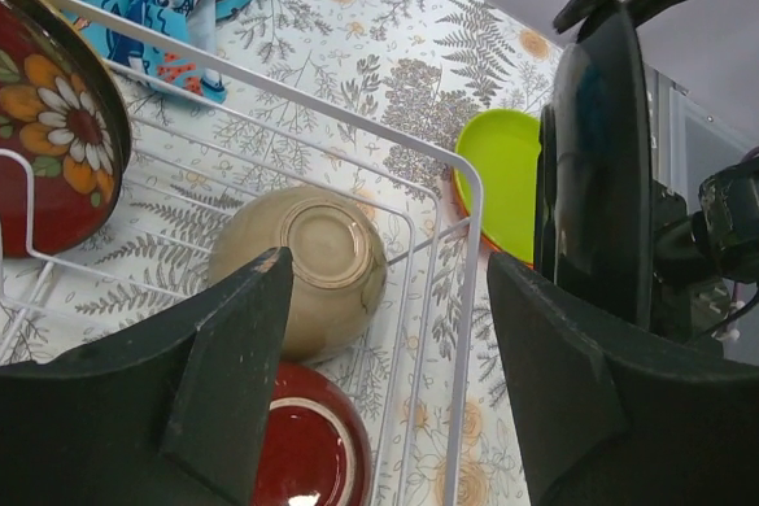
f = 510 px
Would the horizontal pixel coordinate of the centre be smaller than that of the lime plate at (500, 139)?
Yes.
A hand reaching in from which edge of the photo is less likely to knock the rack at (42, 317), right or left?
Right.
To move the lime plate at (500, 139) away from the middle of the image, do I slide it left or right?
Right.
